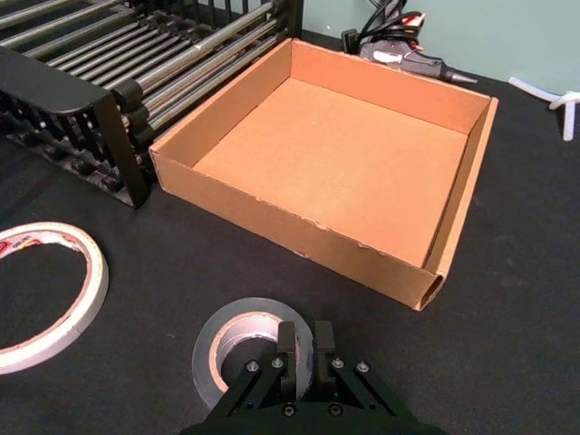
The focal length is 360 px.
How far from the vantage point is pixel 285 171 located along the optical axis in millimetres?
285

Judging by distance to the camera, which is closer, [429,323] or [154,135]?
[429,323]

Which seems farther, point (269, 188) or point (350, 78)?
point (350, 78)

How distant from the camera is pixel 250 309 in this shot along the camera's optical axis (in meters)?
0.198

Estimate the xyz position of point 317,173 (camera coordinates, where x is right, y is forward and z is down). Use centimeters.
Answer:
(2.0, 28.5, -3.9)

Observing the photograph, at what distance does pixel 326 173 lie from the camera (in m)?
0.286

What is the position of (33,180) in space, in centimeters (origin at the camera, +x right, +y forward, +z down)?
(-19.9, 27.1, -3.2)

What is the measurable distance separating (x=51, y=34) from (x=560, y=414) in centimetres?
51.6

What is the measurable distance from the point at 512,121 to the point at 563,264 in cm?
16.8

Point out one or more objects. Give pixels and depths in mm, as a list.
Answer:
- silver tape (230, 341): 194 mm
- brown box (273, 213): 218 mm

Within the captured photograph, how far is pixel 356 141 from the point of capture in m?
0.314

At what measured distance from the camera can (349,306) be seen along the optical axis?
0.214m

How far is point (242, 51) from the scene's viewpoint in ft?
1.008

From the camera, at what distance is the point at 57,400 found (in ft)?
0.576

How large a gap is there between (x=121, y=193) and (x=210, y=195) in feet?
0.238

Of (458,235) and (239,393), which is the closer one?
(239,393)

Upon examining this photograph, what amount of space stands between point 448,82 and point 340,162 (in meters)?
0.178

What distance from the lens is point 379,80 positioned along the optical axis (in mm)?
337
